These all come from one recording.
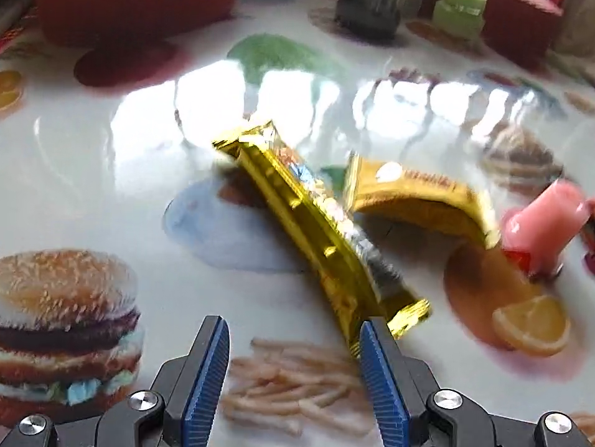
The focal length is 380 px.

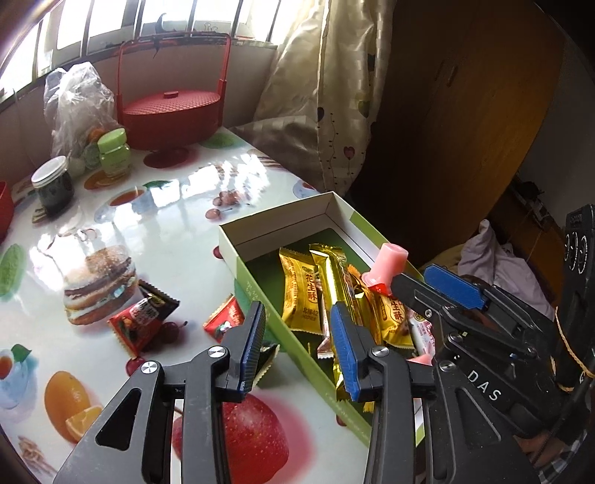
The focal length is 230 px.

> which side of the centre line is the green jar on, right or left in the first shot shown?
right
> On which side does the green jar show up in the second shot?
left
